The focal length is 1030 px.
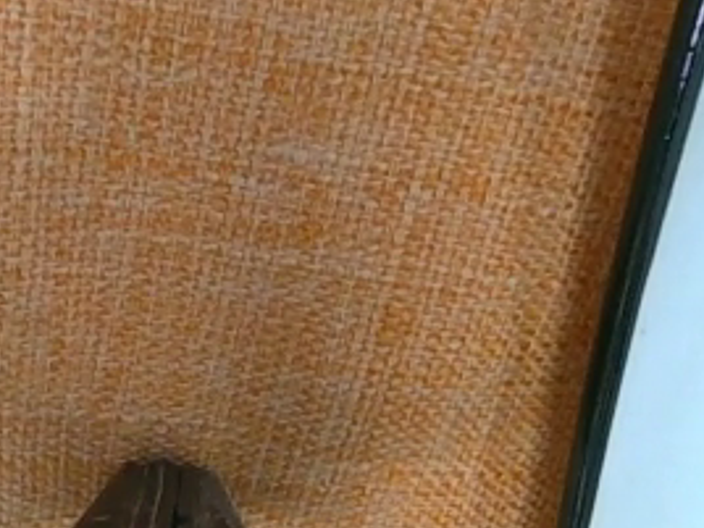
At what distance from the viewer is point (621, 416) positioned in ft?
0.503

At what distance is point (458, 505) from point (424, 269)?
0.041 m

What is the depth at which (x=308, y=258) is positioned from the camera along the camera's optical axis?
0.424 feet

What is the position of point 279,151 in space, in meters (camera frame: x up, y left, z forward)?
(0.013, 0.009, 0.123)

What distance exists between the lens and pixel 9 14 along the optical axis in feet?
0.356

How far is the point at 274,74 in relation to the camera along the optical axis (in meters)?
0.119

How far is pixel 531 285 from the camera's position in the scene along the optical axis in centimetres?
13.8

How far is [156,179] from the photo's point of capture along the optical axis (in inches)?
4.76

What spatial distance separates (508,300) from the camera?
0.453ft

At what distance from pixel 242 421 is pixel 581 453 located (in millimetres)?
51

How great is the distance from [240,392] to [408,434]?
0.025 meters

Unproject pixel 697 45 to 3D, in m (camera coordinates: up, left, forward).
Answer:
(0.025, -0.039, 0.128)

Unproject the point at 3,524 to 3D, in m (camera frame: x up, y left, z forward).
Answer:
(-0.036, 0.048, 0.135)

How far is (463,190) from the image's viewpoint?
0.130 m

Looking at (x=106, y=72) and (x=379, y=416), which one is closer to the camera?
(x=106, y=72)

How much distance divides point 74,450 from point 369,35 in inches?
2.56

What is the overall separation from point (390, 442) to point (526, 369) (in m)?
0.021

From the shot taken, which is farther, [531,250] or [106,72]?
[531,250]

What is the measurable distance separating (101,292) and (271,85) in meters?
0.032

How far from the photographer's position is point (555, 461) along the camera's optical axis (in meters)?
0.154
